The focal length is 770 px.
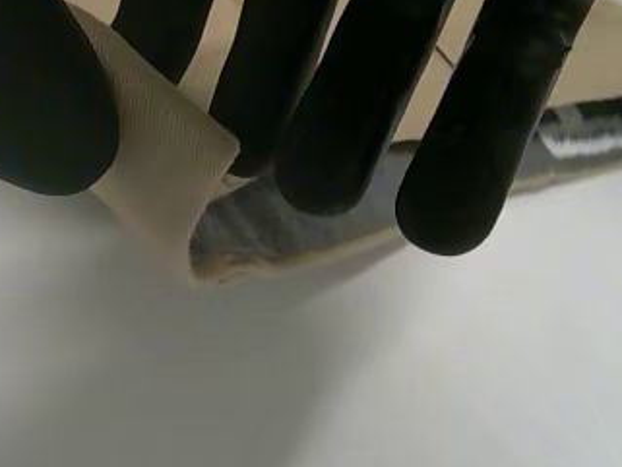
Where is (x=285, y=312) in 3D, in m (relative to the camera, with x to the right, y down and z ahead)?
(-0.007, 0.021, 0.207)

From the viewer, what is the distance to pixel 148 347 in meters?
0.179

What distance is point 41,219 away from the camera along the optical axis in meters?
0.187

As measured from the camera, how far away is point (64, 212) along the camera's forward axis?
191 mm

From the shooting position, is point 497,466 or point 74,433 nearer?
point 74,433

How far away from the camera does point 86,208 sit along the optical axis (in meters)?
0.195

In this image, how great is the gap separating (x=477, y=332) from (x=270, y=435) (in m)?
0.086

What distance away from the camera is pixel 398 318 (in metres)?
0.227

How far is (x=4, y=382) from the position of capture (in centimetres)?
15.7

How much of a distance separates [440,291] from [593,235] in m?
0.092

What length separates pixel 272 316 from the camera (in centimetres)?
20.4

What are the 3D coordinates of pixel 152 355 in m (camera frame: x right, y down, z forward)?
(-0.038, 0.029, 0.179)

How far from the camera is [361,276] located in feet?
0.757

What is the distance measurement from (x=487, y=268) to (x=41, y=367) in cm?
15.5

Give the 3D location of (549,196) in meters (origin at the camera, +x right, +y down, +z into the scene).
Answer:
(0.091, -0.014, 0.310)

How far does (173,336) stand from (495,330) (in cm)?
10.8

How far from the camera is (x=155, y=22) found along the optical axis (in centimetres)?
14.7

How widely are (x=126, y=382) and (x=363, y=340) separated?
71 millimetres

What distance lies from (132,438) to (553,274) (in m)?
0.170
